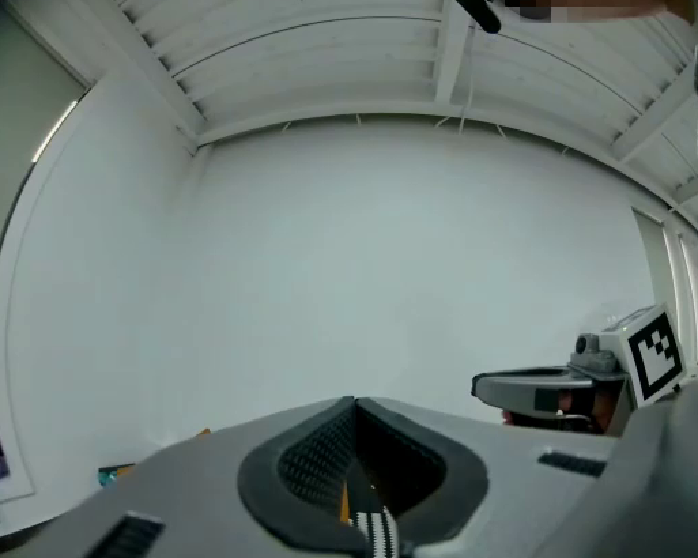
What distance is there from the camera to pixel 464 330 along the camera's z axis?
3.078ft

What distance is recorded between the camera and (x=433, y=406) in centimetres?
84.5

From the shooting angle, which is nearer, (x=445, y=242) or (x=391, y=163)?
(x=445, y=242)

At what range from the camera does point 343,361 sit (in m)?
0.967

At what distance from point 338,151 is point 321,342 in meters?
1.301

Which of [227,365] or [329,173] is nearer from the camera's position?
[227,365]

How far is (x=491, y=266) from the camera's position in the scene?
1018 millimetres

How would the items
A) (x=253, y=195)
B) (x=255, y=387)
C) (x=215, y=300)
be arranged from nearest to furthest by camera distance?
(x=255, y=387) → (x=215, y=300) → (x=253, y=195)

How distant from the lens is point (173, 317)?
45.26 inches

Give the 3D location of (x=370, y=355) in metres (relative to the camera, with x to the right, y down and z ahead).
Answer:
(0.107, 0.379, 0.959)

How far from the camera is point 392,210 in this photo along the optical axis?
118.6 centimetres

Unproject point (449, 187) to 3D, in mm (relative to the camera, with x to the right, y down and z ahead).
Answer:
(636, -600, 1196)

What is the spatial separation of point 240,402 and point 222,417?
17.5 cm

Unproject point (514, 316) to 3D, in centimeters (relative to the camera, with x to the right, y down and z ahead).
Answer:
(90.4, 18.4, 92.0)

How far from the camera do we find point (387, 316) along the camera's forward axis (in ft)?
3.311

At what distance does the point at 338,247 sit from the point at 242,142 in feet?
4.747

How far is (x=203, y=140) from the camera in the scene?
1.495m

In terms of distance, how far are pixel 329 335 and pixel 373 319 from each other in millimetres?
238

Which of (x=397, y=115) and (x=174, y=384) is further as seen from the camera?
(x=397, y=115)

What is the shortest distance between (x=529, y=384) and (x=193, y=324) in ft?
5.038

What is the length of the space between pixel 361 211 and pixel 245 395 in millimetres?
1253

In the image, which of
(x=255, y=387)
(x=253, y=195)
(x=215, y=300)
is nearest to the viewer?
(x=255, y=387)

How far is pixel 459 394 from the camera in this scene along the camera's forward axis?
33.24 inches
